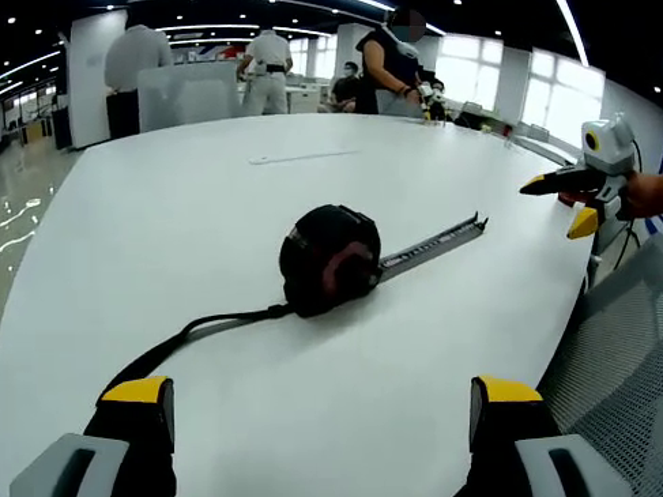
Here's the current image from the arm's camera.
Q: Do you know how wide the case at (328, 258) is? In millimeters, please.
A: 84 millimeters
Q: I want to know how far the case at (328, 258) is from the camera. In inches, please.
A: 8.2 inches
